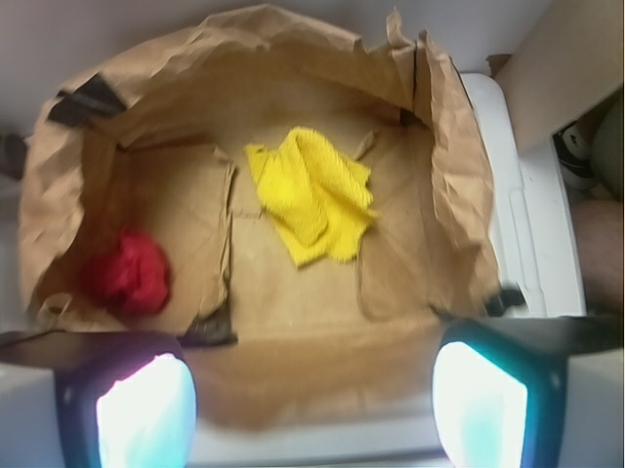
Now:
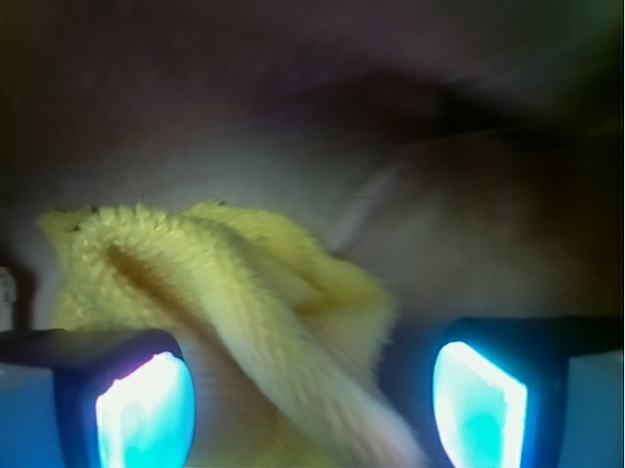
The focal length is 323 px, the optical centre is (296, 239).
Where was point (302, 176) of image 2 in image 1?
[345, 140]
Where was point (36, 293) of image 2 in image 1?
[238, 175]
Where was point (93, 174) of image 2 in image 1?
[266, 133]
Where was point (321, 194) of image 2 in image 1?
[352, 147]
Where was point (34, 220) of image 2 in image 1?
[242, 147]
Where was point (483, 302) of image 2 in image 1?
[415, 193]
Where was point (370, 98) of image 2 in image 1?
[373, 113]
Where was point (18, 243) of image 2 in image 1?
[232, 155]
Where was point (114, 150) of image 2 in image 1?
[276, 125]
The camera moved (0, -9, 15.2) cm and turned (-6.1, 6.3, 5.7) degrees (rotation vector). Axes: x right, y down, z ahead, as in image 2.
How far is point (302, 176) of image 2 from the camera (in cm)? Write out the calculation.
In image 1: (345, 140)
Lens distortion: small
Without the rotation = (345, 140) rotated by (6.1, -6.3, -5.7) degrees = (298, 99)
Shift in y = 99 − 176 = -77 px
Pixels from centre = 99 − 239 = -140 px
Depth = (focal length × move down − pixels from centre × move ahead) ÷ shift = (323 × (-9) − (-140) × 15.2) ÷ (-77) = (-2907 − (-2128)) ÷ (-77) = -779 ÷ (-77) = 10.1 cm
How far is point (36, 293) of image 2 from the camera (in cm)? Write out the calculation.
In image 1: (238, 175)
Lens distortion: too large to triangulate
Depth ≈ 9.5 cm
